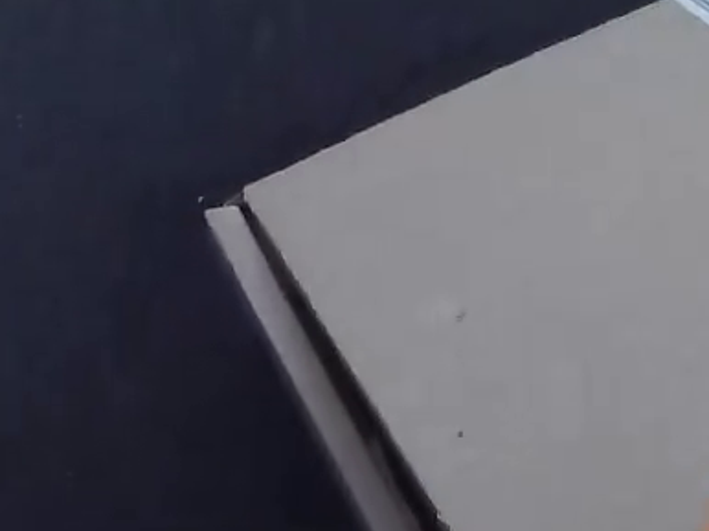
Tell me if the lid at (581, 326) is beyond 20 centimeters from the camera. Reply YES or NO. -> NO
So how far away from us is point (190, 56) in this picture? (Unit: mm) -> 279 millimeters
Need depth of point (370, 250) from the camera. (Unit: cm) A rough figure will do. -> 17 centimeters
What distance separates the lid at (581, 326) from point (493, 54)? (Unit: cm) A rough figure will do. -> 14 centimeters
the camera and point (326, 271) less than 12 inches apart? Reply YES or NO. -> YES
